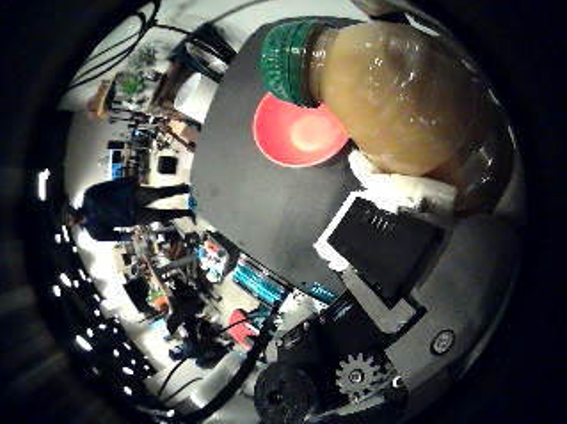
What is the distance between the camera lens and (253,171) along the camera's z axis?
0.355 meters

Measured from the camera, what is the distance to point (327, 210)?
0.287 m

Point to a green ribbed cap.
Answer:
[287,54]

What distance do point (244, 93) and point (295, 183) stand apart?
34.9 centimetres

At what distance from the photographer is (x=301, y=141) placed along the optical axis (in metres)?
0.280

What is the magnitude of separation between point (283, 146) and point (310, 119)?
0.092 m

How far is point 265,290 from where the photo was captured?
541mm

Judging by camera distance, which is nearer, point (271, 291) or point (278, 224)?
point (278, 224)

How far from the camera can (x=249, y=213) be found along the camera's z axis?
1.242 feet

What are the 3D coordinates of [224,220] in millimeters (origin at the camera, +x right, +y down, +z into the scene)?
(-190, 30, 424)

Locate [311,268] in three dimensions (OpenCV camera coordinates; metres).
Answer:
(0.070, 0.141, 0.322)

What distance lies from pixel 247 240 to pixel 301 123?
1.124 ft

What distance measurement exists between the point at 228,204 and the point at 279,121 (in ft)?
0.922

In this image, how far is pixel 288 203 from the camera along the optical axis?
1.065ft

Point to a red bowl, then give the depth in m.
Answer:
(295, 135), 0.284 m

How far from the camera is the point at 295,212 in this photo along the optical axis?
12.58 inches

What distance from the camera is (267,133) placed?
255 mm

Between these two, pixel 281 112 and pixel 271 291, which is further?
pixel 271 291

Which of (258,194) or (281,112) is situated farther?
(258,194)

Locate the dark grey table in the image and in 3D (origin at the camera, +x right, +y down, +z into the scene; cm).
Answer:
(256,212), at (-7.2, 0.0, 36.7)
